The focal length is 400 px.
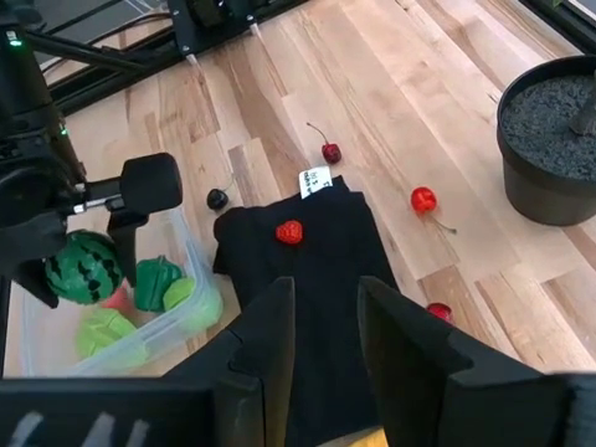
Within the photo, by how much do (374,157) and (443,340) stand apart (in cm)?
39.5

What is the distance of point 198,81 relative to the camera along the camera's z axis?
0.60 meters

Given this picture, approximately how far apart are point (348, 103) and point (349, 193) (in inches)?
5.35

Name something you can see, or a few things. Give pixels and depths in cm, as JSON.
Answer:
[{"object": "black cloth", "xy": [316, 268], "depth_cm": 38.6}]

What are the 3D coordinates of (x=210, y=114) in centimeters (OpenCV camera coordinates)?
(-12.1, -15.0, 55.4)

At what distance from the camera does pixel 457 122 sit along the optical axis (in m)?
0.44

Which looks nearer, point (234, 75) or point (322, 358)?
point (322, 358)

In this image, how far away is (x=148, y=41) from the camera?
0.65 metres

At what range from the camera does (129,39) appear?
0.70 metres

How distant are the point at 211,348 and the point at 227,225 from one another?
0.35 meters

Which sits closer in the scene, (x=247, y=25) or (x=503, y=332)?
(x=503, y=332)

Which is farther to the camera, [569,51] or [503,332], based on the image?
[569,51]

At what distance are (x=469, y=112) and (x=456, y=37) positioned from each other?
12.5 cm

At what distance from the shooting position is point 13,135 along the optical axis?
233mm

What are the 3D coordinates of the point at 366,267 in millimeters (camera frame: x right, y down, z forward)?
(65, 41, 379)

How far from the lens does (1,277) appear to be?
0.51 m

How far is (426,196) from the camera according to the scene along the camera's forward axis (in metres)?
0.39

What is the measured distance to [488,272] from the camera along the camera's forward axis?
35.5 cm
